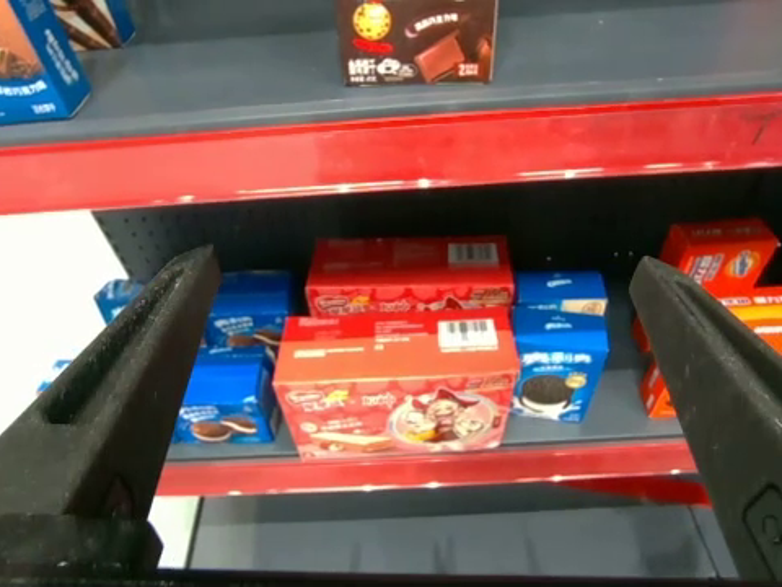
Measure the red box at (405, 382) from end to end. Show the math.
True size: about 22.0 cm
Edge pixels: (276, 390), (517, 376)
Size in pixels = sqrt((517 - 276)^2 + (390 - 376)^2) = 241 px
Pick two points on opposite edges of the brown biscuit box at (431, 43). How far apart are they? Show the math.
True size: about 8.5 cm
Edge pixels: (341, 43), (494, 43)
Size in pixels = 494 - 341 = 153 px
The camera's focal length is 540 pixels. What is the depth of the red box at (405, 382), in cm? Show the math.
Distance from the camera = focal length * true size / size in pixels = 540 * 22.0 / 241 = 49.3 cm
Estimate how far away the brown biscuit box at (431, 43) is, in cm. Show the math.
Distance from the camera = focal length * true size / size in pixels = 540 * 8.5 / 153 = 30.0 cm
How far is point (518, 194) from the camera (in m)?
0.664
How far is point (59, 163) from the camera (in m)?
0.316
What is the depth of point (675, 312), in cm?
10.8
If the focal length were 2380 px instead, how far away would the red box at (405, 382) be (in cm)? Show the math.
Distance from the camera = focal length * true size / size in pixels = 2380 * 22.0 / 241 = 217.3 cm
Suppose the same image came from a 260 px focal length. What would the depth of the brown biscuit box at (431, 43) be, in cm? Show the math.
Distance from the camera = focal length * true size / size in pixels = 260 * 8.5 / 153 = 14.4 cm
